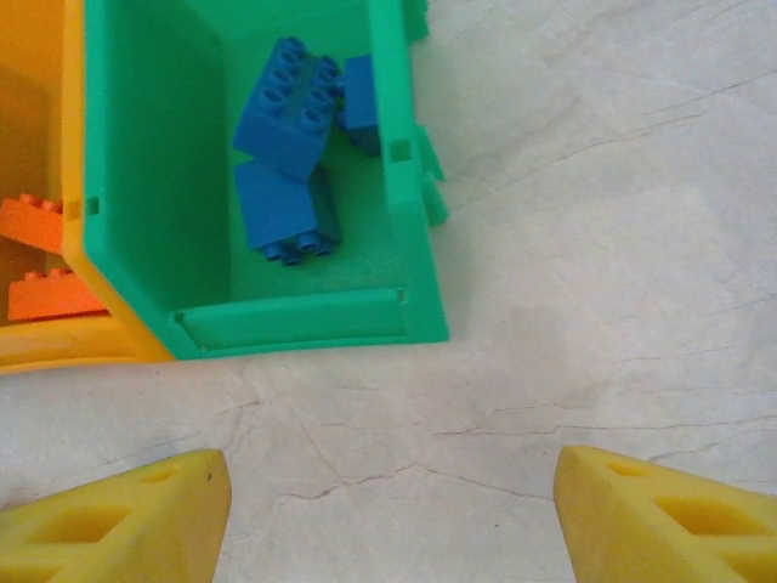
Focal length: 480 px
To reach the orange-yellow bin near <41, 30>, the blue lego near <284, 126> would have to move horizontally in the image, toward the left.
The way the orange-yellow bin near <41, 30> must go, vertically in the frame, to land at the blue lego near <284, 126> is down.
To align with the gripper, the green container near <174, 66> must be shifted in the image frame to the right.
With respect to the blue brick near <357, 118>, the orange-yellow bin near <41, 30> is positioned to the left in the frame.
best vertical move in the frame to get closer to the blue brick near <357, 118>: up
